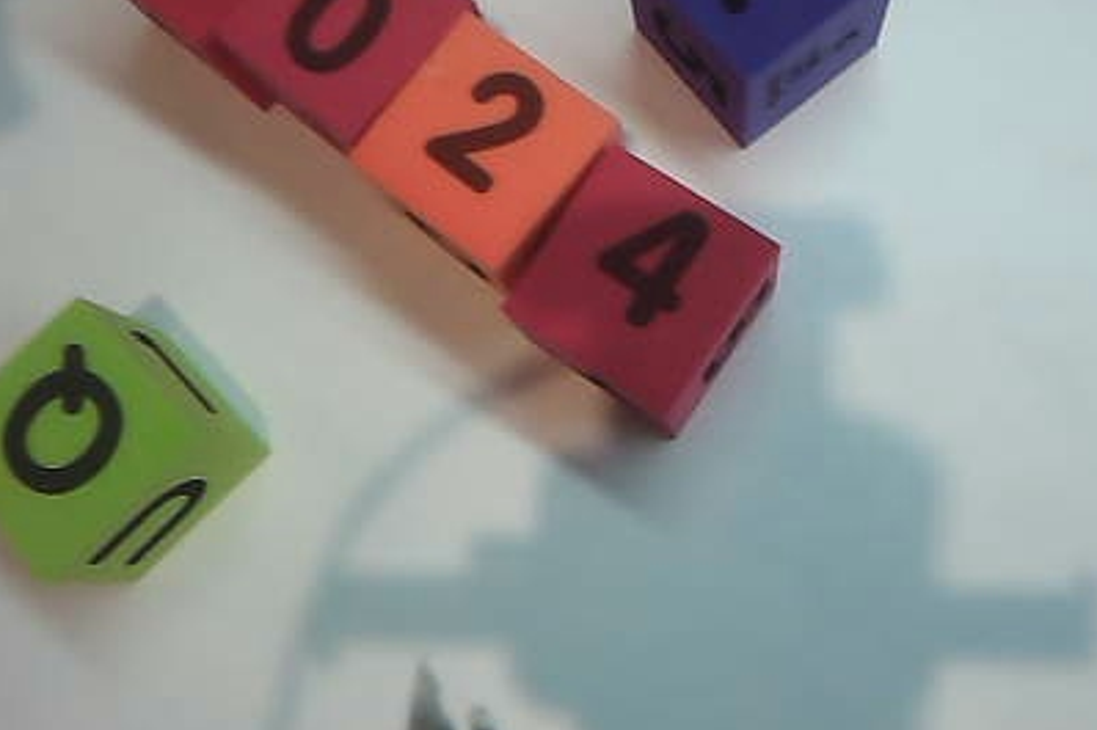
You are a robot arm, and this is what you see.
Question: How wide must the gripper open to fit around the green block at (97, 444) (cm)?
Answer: 6.3 cm or so.

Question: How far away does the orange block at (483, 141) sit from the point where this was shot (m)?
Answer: The camera is 0.317 m from the orange block at (483, 141).

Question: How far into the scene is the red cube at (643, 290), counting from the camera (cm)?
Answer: Estimated at 30.5 cm.

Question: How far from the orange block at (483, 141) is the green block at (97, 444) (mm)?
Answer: It's about 122 mm.

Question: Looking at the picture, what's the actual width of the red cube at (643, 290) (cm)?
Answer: Something like 5.4 cm.

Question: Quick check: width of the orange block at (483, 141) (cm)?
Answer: Somewhere near 5.1 cm.

